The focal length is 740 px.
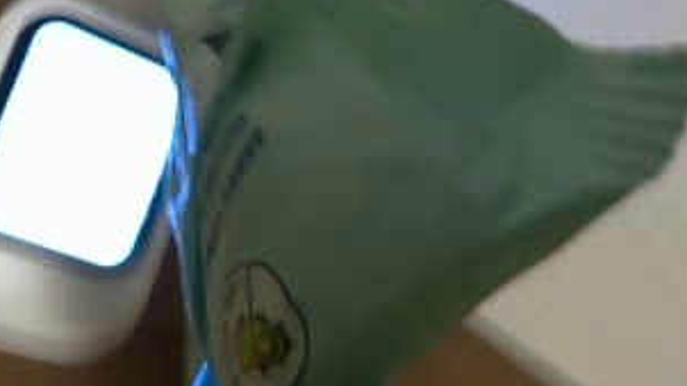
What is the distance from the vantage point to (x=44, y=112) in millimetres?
247

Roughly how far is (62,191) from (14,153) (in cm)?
2.1

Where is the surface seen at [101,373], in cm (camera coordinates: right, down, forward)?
(-10.7, 7.9, 32.1)

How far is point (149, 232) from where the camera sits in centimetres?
27.0

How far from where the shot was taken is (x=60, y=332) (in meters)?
0.250

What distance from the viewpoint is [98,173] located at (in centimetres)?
25.9

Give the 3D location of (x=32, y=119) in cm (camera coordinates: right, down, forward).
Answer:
(-10.7, -2.5, 24.5)

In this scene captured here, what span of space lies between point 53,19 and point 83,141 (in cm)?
4.5

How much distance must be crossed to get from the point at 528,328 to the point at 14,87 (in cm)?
33.3

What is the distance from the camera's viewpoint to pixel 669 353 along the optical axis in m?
0.433

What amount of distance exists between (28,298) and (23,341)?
6.5 centimetres

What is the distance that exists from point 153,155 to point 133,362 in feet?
0.372

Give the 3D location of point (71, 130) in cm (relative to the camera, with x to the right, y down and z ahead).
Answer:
(-9.6, -2.2, 25.2)

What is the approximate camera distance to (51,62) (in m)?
0.248

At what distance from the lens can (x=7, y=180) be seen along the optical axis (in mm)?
241

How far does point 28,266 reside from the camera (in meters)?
0.246

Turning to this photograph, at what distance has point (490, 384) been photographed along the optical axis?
478 millimetres
